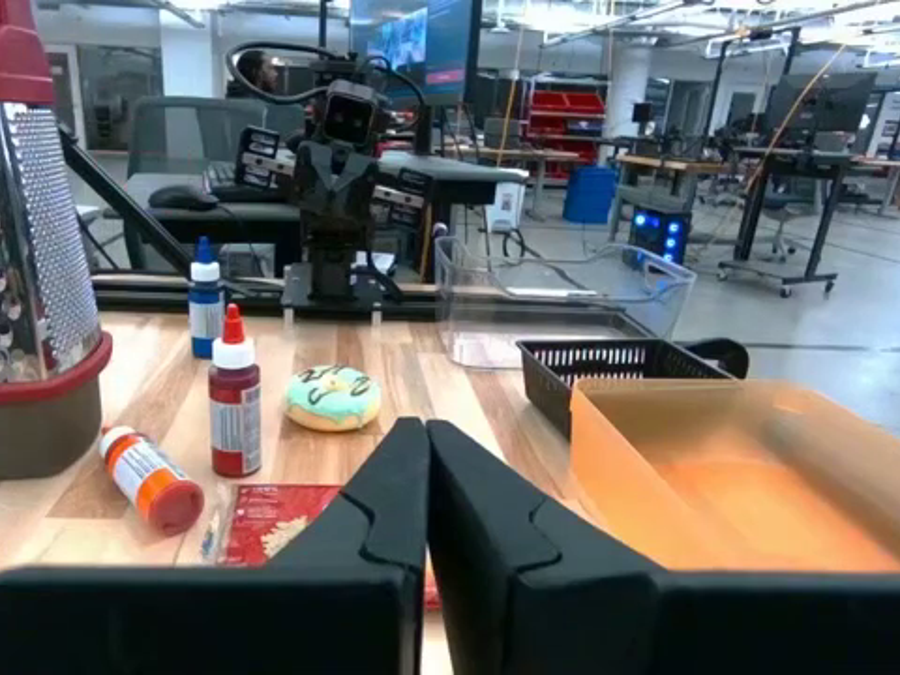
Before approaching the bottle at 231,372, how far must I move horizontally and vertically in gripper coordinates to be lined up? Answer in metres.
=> 0.100m left, then 0.104m down.
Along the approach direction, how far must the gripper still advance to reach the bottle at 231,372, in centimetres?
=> 26.8cm.
